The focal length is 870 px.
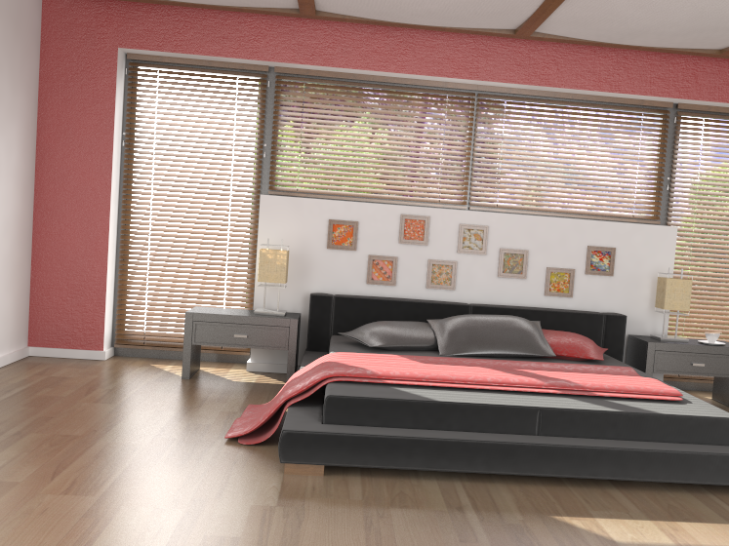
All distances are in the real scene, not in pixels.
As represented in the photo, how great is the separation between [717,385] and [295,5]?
3830 millimetres

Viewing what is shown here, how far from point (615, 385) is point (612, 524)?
1078 millimetres

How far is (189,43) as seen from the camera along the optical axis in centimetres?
591

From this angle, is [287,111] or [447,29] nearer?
[447,29]

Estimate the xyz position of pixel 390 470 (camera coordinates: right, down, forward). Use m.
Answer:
(0.11, 0.84, 3.67)

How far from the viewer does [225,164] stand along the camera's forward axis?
6.14 meters

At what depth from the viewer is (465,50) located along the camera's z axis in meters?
5.96

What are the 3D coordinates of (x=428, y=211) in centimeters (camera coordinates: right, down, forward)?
(44, -42, 591)

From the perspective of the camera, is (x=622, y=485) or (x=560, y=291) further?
(x=560, y=291)

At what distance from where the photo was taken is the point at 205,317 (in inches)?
215

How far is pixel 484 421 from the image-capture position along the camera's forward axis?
12.0ft

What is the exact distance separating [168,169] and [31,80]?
1012 millimetres

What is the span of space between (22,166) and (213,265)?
1382mm

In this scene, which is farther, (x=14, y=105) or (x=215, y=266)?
(x=215, y=266)

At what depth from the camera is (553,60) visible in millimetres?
5984

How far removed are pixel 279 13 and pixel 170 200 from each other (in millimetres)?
1498

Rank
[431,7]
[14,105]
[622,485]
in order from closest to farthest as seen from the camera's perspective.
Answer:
[622,485]
[431,7]
[14,105]

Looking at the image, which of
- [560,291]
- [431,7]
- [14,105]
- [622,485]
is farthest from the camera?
[560,291]

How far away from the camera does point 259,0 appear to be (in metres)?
5.36

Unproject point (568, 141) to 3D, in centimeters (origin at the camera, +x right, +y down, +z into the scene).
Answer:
(147, -95, 620)

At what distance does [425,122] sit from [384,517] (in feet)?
12.2

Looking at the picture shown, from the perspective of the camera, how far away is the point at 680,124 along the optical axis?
6.19m

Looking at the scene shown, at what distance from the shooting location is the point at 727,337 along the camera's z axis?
248 inches
